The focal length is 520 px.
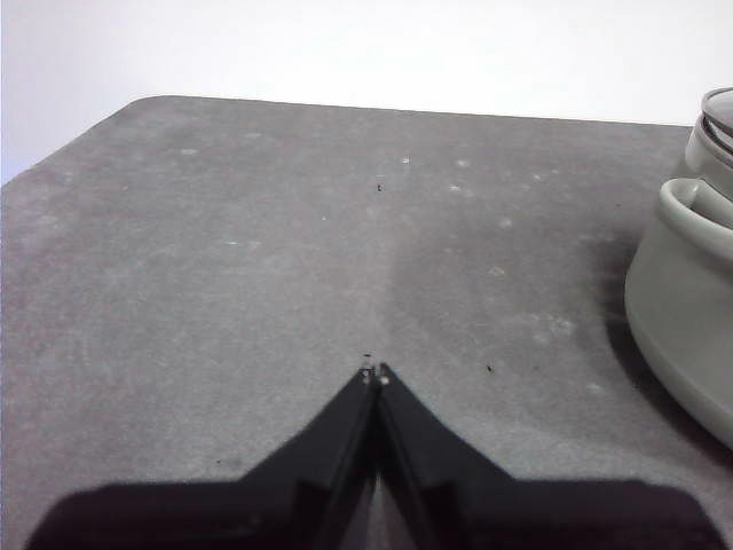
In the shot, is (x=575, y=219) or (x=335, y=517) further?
(x=575, y=219)

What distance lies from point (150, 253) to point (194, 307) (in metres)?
0.083

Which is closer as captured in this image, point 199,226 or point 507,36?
point 199,226

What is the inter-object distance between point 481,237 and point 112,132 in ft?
1.529

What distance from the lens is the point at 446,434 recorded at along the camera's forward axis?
3.64 inches

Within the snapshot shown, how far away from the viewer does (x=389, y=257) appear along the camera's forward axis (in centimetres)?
41.1

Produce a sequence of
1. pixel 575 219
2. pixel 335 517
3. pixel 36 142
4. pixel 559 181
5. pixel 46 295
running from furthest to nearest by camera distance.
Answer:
pixel 36 142 → pixel 559 181 → pixel 575 219 → pixel 46 295 → pixel 335 517

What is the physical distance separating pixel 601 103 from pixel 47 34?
0.771 meters

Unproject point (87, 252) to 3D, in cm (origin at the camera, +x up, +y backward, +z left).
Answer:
(1.8, -39.5, 21.7)

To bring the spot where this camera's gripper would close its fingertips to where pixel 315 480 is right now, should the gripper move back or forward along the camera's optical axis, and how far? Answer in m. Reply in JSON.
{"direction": "back", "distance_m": 0.056}

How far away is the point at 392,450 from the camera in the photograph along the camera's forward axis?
0.095m

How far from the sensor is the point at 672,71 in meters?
0.715

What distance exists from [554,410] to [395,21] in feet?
1.909

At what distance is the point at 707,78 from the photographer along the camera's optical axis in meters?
0.717

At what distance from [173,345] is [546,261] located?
0.282m

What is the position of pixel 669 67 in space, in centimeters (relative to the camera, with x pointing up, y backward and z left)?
(28.5, -71.1, -40.0)

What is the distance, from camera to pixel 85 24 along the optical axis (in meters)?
0.698

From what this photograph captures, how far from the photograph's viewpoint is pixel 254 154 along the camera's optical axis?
0.584 metres

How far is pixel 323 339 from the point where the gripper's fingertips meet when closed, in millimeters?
195

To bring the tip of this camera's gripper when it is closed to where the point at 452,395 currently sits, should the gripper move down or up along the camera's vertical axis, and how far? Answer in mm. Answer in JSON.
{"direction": "down", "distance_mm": 40}

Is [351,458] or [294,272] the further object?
[294,272]

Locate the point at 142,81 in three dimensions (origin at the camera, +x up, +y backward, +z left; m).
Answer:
(0.275, -0.739, 0.329)

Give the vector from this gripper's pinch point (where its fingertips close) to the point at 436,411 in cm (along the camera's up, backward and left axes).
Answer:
(-4.6, -14.7, -3.3)

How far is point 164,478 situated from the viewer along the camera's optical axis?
240 mm

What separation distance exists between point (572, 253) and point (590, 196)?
128mm

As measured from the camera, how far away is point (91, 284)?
0.361 m

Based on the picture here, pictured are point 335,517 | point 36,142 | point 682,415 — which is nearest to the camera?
point 335,517
